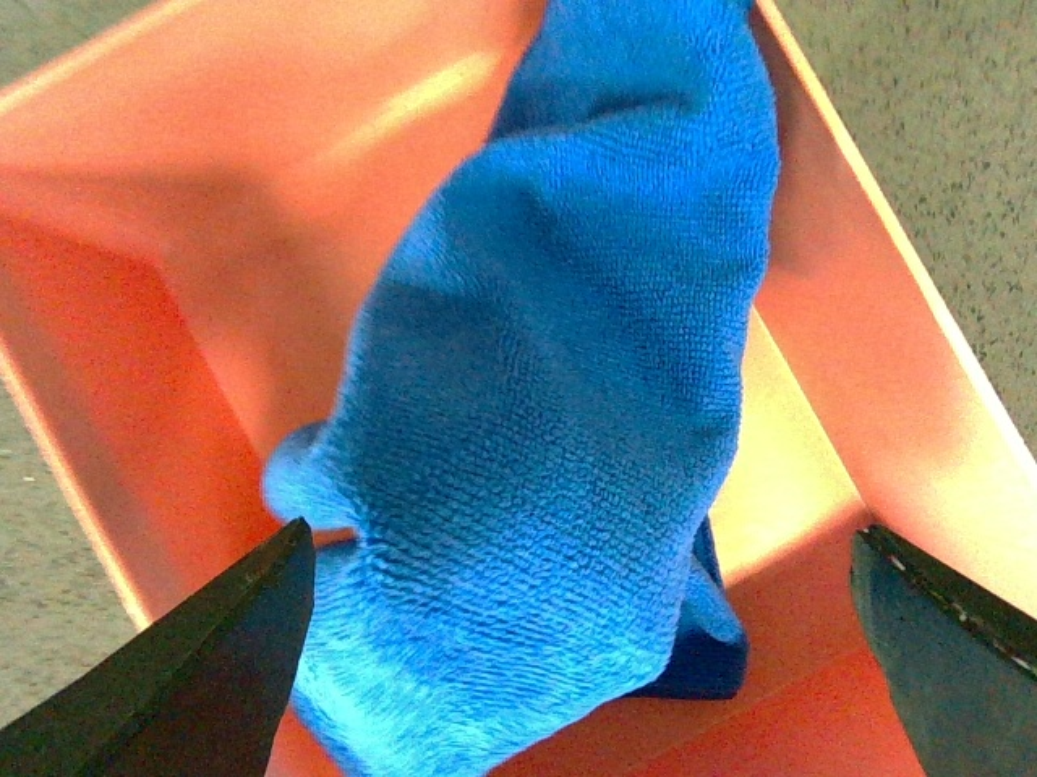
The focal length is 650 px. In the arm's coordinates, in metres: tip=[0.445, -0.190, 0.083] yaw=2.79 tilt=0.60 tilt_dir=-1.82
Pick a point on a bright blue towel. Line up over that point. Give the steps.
Bright blue towel: pixel (551, 421)
Spot straight below the gripper: (565, 508)
Gap right in the picture ≈ -0.003 m
Gap up in the picture ≈ 0.020 m
Picture right, in the arm's axes = (cos(yaw), sin(yaw)) = (cos(2.79), sin(2.79)) = (-0.939, 0.344)
Picture up, in the arm's axes = (-sin(yaw), cos(yaw)) = (-0.344, -0.939)
Move = gap right × picture right + gap up × picture up = -0.003 × (-0.939, 0.344) + 0.020 × (-0.344, -0.939) = (-0.004, -0.020) m
Target = tip + move = (0.445, -0.190) + (-0.004, -0.020) = (0.441, -0.210) m
Length of the move = √((-0.004)² + (-0.020)²) = 0.02040 m
Already lined up (within 0.02 m)? 0.02040 ≥ 0.02, so no
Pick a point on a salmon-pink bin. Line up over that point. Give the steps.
Salmon-pink bin: pixel (196, 243)
Spot straight below the gripper: (565, 508)
Gap right in the picture ≈ -0.171 m
Gap up in the picture ≈ 0.104 m
Picture right, in the arm's axes = (cos(yaw), sin(yaw)) = (cos(2.79), sin(2.79)) = (-0.939, 0.344)
Picture up, in the arm's axes = (-sin(yaw), cos(yaw)) = (-0.344, -0.939)
Move = gap right × picture right + gap up × picture up = -0.171 × (-0.939, 0.344) + 0.104 × (-0.344, -0.939) = (0.125, -0.156) m
Target = tip + move = (0.445, -0.190) + (0.125, -0.156) = (0.570, -0.346) m
Length of the move = √(0.125² + (-0.156)²) = 0.200 m
Already lined up (within 0.02 m)? 0.200 ≥ 0.02, so no
